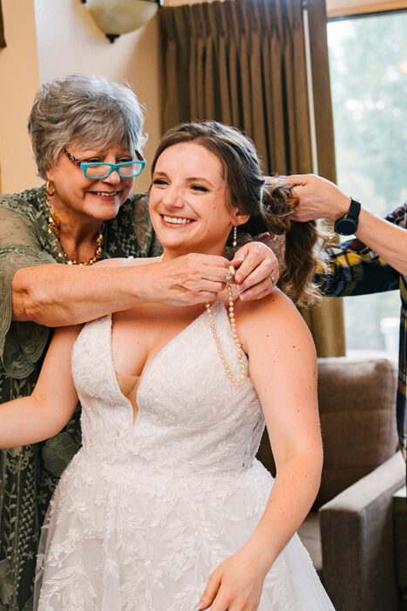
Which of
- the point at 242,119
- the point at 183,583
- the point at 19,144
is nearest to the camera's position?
the point at 183,583

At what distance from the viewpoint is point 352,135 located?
4.49 meters

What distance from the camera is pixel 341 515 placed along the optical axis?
3162mm

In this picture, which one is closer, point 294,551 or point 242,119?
point 294,551

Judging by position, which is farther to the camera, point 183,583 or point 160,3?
point 160,3

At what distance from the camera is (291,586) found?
183 centimetres

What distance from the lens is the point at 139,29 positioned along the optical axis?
424 cm

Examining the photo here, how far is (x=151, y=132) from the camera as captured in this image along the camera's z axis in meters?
4.56

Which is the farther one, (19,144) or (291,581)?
(19,144)

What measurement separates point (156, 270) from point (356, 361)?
89.2 inches

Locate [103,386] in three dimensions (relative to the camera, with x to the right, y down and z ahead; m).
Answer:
(-0.18, 0.15, 1.82)

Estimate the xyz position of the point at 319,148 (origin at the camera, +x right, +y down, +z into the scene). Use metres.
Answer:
(0.49, -0.66, 4.26)

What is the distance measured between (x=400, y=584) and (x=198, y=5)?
2.53 m

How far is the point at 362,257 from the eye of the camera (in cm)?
263

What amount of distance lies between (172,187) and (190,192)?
34 millimetres

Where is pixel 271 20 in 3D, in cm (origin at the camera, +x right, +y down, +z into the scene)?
(29, -121, 427)

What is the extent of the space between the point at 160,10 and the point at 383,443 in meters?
2.15

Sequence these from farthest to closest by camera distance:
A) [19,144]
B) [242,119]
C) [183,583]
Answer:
[242,119]
[19,144]
[183,583]

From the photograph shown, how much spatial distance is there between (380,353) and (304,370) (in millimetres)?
2867

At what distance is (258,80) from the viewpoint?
14.0ft

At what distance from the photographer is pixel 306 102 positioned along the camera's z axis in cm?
426

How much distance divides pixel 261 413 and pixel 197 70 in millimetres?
2862

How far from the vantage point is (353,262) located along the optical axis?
2.62 metres
